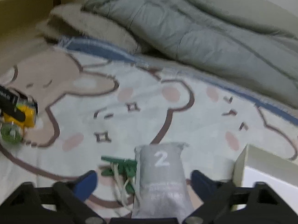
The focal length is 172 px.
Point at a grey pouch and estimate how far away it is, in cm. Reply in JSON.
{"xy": [161, 179], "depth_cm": 22.0}
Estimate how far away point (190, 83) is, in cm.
40.3
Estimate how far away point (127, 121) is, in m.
0.328
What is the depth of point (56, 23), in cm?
56.7
